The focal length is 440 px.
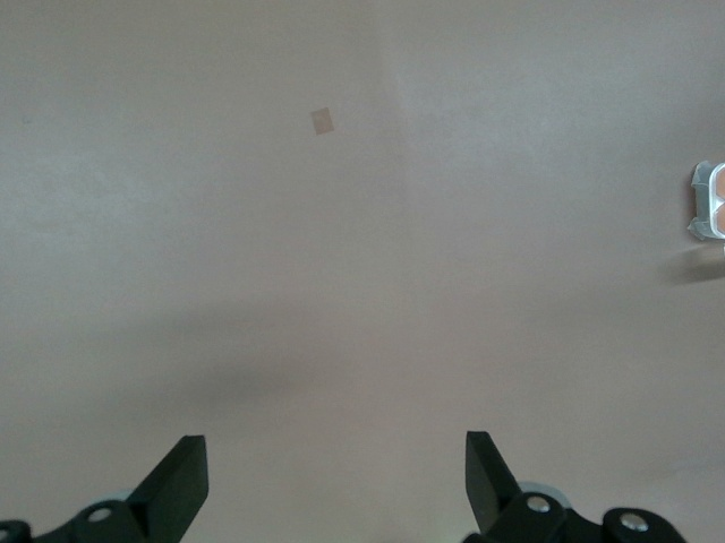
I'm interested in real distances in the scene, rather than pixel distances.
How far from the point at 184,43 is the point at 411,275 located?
413mm

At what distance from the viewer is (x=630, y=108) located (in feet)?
1.86

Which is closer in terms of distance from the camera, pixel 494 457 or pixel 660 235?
pixel 494 457

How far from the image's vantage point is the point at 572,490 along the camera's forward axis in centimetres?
65.1

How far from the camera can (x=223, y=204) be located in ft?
1.89

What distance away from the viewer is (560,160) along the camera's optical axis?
576mm

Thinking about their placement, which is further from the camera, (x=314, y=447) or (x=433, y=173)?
(x=314, y=447)

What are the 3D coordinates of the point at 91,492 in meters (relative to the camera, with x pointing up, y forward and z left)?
(-0.315, 0.633, 0.400)

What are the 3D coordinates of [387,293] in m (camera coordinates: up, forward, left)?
(-0.023, 0.598, -0.030)

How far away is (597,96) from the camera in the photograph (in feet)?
1.85

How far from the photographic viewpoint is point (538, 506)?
101 millimetres

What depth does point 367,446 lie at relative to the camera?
0.63 m

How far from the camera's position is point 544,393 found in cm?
62.6

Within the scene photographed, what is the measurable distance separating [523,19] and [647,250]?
0.35 meters

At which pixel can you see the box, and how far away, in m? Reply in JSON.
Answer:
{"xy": [707, 201], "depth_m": 0.565}

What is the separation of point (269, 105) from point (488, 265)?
0.36 metres

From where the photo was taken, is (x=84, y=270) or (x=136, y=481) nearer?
(x=84, y=270)

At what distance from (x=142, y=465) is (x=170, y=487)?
61.2 cm
